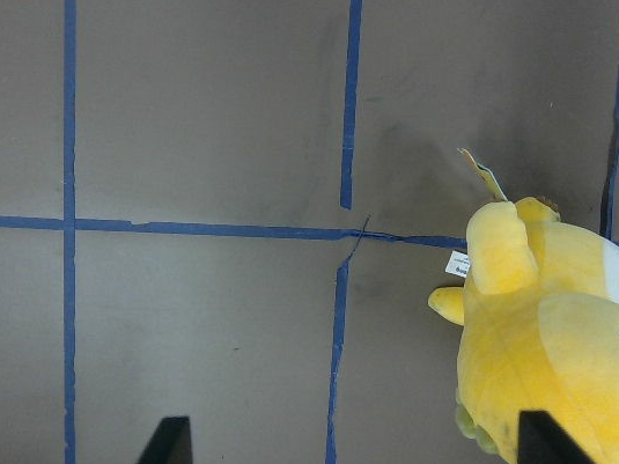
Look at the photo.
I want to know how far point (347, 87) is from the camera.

About 0.461 meters.

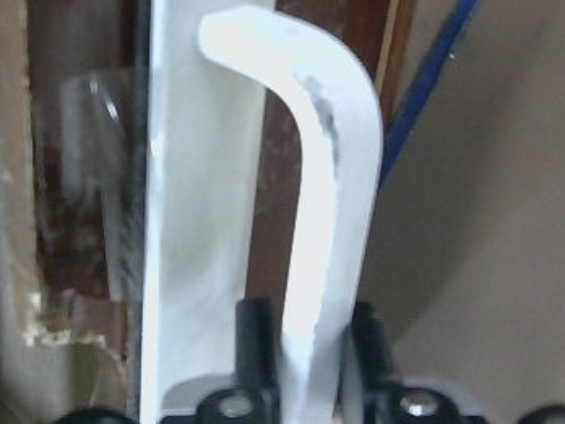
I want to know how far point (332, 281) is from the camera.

About 0.134 meters.

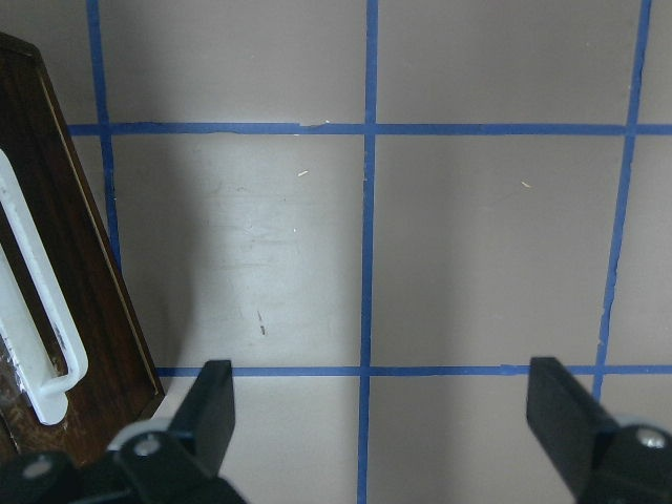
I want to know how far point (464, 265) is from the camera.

About 0.469 meters.

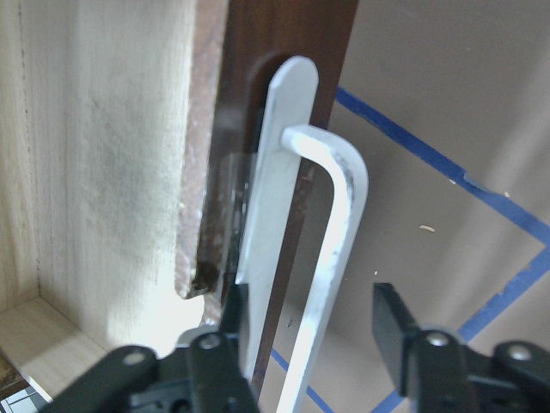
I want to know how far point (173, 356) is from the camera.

About 0.110 meters.

